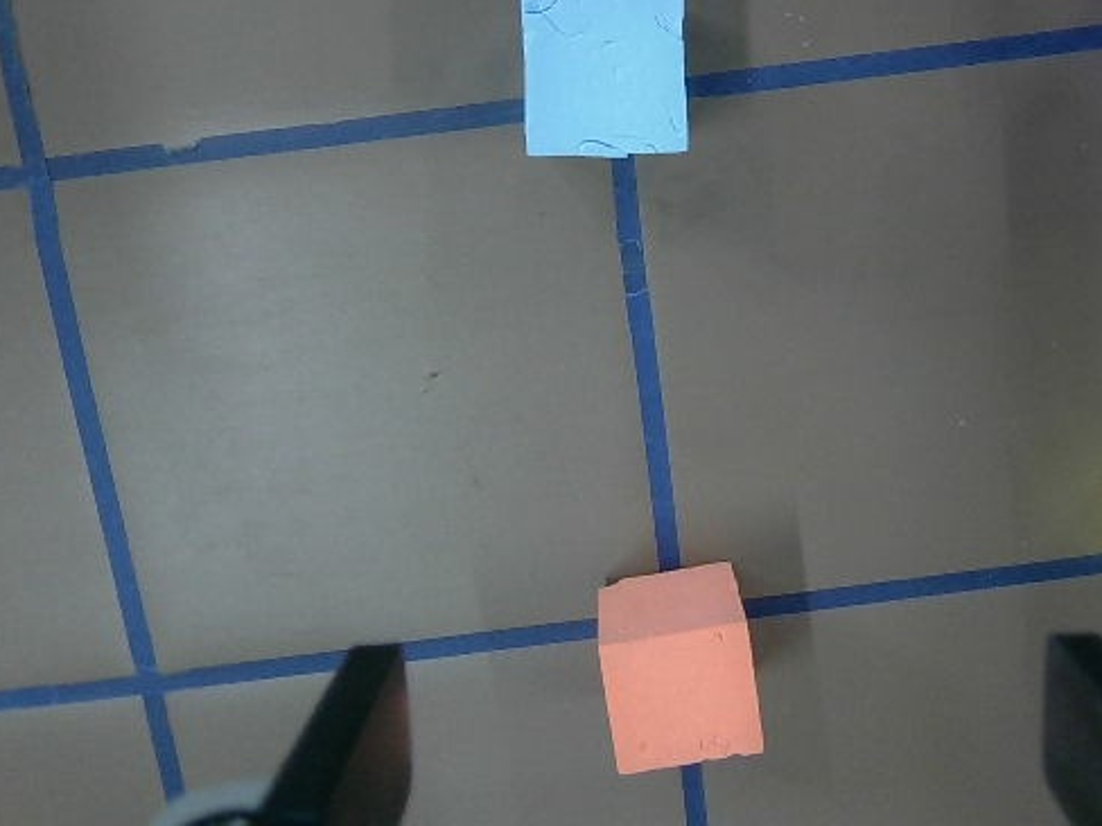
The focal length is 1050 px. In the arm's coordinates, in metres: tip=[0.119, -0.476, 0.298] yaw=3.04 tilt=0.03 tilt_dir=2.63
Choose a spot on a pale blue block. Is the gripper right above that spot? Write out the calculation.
Pale blue block: pixel (604, 46)
Going straight down, the gripper lands at: (653, 333)
Gap right in the picture ≈ -0.019 m
Gap up in the picture ≈ 0.117 m
Picture right, in the arm's axes = (cos(yaw), sin(yaw)) = (cos(3.04), sin(3.04)) = (-0.995, 0.101)
Picture up, in the arm's axes = (-sin(yaw), cos(yaw)) = (-0.101, -0.995)
Move = gap right · picture right + gap up · picture up = -0.019 · (-0.995, 0.101) + 0.117 · (-0.101, -0.995) = (0.007, -0.118) m
New position = tip + move = (0.119, -0.476) + (0.007, -0.118) = (0.126, -0.594) m
Distance to move = √(0.007² + (-0.118)²) = 0.118 m
Lined up (within 0.02 m)? 0.118 ≥ 0.02, so no
